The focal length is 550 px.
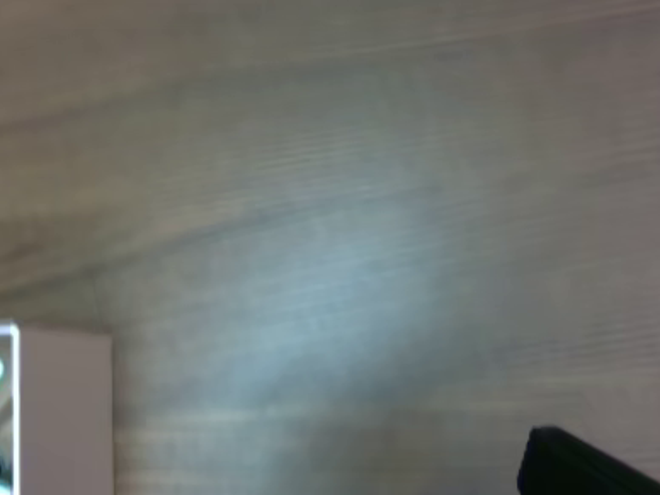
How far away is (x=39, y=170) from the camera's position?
0.353 metres

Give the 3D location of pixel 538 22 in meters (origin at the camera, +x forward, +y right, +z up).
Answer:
(0.363, 0.126, 0.138)

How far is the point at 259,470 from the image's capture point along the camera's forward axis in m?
0.314

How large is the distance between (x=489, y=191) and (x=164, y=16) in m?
0.246

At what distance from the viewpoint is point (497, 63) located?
358 millimetres

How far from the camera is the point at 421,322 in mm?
329

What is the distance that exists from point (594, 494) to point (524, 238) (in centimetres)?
27.2

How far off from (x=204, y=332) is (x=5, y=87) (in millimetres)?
230

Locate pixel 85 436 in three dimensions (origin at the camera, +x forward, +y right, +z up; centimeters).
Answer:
(28.1, -13.2, -10.2)

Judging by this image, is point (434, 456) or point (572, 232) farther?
point (572, 232)

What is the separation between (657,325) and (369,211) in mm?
167

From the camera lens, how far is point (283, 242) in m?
0.340

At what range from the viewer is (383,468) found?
1.030 feet

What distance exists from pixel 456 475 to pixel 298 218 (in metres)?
0.171

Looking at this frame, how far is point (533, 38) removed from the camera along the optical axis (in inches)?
14.21

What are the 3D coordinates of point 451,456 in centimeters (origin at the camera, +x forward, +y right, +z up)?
(31.4, 6.6, -11.6)

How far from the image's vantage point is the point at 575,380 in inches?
12.66

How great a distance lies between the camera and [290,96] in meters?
0.358

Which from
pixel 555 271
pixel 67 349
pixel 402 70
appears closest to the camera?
pixel 67 349

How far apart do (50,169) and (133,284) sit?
10.3 centimetres

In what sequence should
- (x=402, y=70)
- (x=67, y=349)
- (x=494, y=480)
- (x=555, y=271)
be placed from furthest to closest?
(x=402, y=70)
(x=555, y=271)
(x=494, y=480)
(x=67, y=349)

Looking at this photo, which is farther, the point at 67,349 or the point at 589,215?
the point at 589,215
